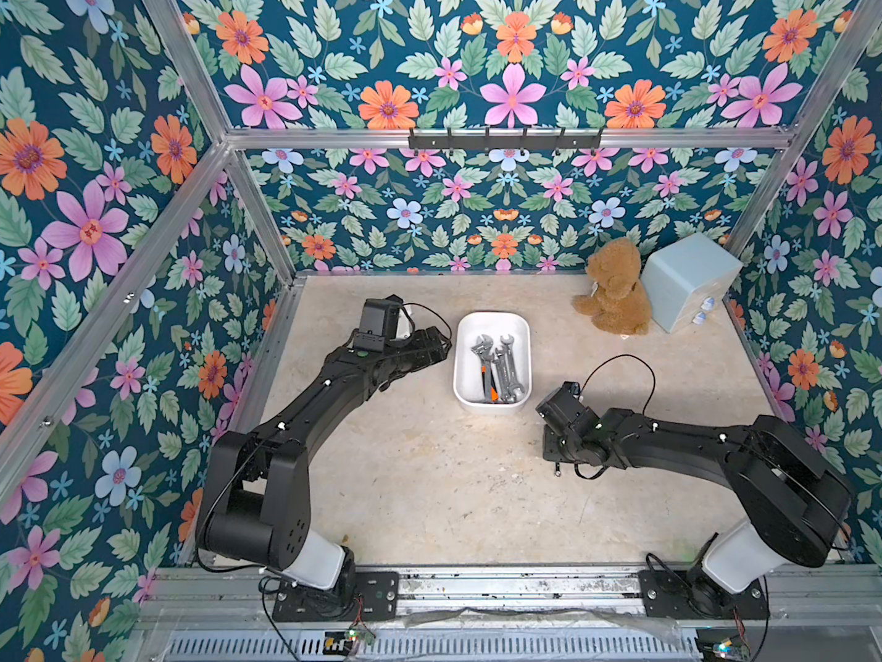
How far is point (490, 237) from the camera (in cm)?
118.2
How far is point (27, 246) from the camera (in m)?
0.57
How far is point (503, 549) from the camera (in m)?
0.80
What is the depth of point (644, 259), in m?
1.05
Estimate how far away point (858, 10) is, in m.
0.78
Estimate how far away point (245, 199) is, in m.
1.05
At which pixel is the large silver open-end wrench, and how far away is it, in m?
(514, 389), 0.986 m
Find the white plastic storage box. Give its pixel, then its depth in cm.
(467, 364), 104.3 cm
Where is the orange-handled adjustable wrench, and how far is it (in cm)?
(482, 346), 106.1 cm
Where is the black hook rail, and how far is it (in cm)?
(485, 141), 94.0 cm
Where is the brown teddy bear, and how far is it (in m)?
(618, 302), 1.037 m
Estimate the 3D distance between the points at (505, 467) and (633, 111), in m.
0.77
